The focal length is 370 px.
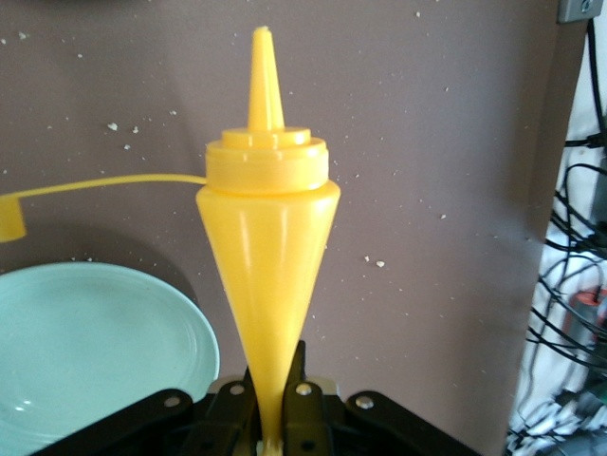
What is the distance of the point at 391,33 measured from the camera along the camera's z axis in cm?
27.3

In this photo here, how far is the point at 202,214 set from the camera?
108mm

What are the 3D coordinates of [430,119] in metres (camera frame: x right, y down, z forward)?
(0.107, -0.095, 0.315)

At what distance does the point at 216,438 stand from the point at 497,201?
378 millimetres

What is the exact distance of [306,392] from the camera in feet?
0.379

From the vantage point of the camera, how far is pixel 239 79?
0.817 ft

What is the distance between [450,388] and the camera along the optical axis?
492 millimetres

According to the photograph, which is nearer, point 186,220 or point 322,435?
point 322,435

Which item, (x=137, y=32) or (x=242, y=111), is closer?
(x=137, y=32)

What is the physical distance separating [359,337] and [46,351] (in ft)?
0.915

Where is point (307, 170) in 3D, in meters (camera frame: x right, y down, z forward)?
(0.001, -0.017, 0.109)

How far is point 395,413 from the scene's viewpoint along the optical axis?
0.104 m

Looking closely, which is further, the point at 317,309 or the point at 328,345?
the point at 328,345

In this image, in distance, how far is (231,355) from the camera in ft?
1.117

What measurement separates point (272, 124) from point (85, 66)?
172 millimetres

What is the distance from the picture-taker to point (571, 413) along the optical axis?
0.646 m

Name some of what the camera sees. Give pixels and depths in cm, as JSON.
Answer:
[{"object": "bottle", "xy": [267, 256], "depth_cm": 10.5}]

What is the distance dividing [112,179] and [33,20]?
94 mm
